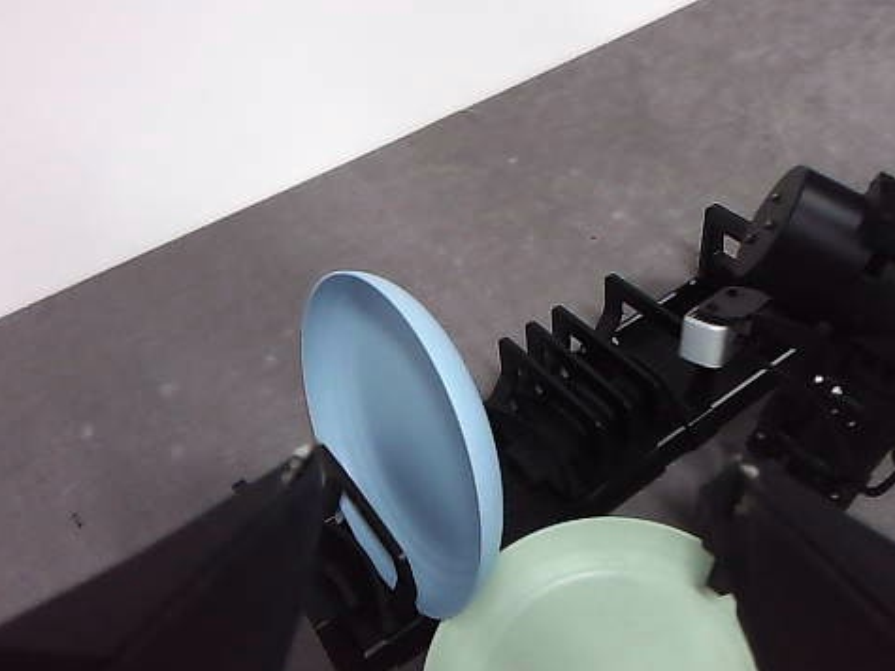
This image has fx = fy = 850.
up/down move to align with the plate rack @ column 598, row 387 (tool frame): down by 16.7 centimeters
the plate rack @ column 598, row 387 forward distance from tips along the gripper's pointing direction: 36.8 centimeters
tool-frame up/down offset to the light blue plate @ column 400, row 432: down by 18.1 centimeters
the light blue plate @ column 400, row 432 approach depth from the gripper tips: 33.6 centimeters
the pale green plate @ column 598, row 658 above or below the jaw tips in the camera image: below
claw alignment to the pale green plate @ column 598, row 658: right by 4.5 centimeters, down by 28.5 centimeters
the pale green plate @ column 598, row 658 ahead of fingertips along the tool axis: 26.6 centimeters
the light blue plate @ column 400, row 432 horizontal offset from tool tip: left by 7.0 centimeters
